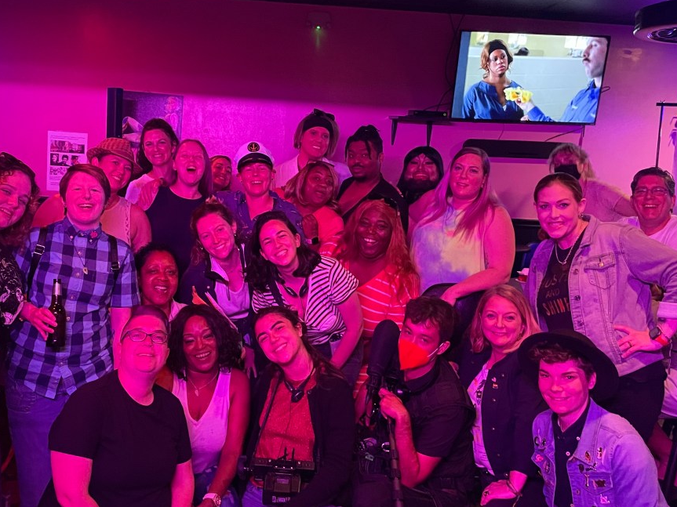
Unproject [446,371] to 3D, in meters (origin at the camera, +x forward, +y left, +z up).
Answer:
(3.03, -0.46, -0.51)

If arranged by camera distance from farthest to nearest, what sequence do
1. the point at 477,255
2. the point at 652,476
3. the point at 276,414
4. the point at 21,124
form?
the point at 21,124 > the point at 477,255 > the point at 276,414 > the point at 652,476

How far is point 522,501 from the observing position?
2848 mm

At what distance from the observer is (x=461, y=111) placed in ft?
19.9

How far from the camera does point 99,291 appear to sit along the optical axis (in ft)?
9.16

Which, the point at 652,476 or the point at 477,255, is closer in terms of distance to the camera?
the point at 652,476

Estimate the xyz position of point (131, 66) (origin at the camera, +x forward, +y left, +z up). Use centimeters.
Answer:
(591, 181, 164)

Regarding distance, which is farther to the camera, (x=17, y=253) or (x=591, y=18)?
(x=591, y=18)

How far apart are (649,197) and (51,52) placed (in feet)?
15.8

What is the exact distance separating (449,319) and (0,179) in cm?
194

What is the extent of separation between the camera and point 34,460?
2.78 m

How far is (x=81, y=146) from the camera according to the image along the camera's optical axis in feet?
19.5

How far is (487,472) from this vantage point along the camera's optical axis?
3.06 meters

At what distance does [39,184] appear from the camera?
6.00 meters

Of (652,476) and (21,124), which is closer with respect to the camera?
(652,476)

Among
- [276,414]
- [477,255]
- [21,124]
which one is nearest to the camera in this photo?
[276,414]

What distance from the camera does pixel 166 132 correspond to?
4.11m

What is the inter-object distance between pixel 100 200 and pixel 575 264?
2.03 metres

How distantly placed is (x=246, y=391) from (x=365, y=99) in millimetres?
3876

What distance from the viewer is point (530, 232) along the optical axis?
20.7ft

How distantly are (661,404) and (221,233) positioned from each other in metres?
2.07

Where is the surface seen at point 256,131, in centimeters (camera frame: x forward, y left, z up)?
(616, 74, 110)

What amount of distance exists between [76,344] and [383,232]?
1575mm
